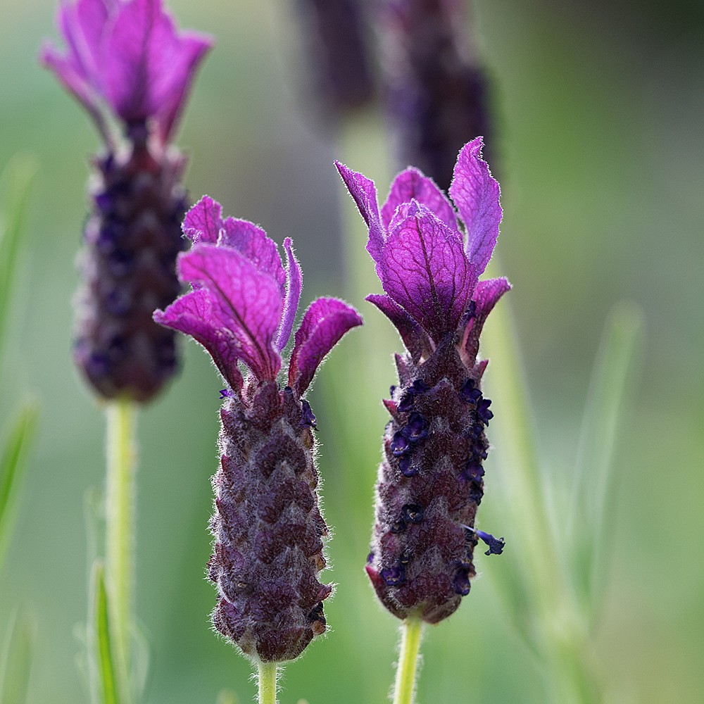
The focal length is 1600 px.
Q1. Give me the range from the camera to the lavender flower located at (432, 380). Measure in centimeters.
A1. 13.3cm

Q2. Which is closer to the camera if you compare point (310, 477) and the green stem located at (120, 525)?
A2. point (310, 477)

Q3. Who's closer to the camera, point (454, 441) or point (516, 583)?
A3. point (454, 441)

